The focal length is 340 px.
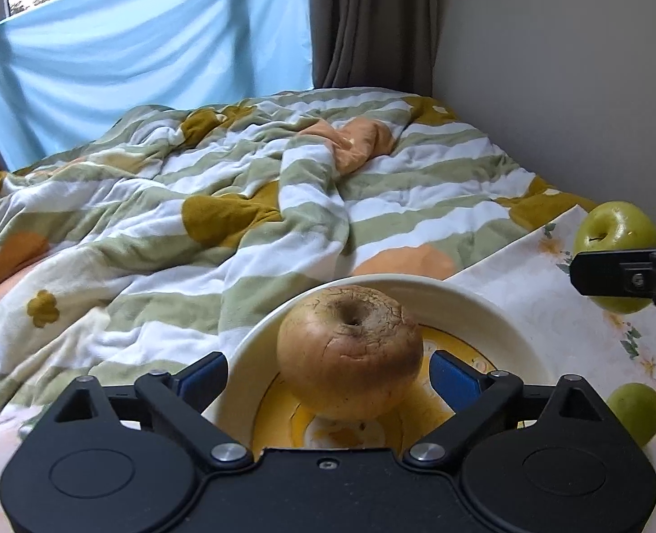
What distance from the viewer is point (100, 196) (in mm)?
584

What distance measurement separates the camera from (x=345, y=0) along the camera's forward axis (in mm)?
883

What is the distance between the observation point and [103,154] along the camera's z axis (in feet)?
2.20

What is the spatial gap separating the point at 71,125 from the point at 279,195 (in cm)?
106.8

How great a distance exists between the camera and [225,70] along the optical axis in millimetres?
1080

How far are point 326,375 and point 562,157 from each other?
0.92 metres

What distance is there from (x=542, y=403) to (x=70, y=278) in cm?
61.3

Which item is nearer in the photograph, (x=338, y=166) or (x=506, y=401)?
(x=506, y=401)

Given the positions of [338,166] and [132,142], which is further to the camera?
[132,142]

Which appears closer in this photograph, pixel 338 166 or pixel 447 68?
pixel 338 166

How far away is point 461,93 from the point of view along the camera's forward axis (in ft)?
3.28

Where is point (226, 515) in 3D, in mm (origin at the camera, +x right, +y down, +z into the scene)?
(-17, 41, 43)

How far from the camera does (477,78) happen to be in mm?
894

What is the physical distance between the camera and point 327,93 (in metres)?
1.00

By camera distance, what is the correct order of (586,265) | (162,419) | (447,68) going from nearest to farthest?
(162,419) → (586,265) → (447,68)

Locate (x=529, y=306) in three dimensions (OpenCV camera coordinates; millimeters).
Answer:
(162, 30, 233)

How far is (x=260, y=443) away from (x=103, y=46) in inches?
52.42

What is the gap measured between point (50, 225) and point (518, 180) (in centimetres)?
100.6

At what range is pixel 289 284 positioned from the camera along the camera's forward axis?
40.9 cm

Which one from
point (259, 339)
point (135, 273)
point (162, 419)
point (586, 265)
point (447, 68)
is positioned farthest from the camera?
point (447, 68)

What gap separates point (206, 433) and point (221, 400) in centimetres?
9.7

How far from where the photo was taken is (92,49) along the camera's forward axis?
30.83 inches

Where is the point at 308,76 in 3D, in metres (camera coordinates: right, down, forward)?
(-0.080, -0.792, 1.237)
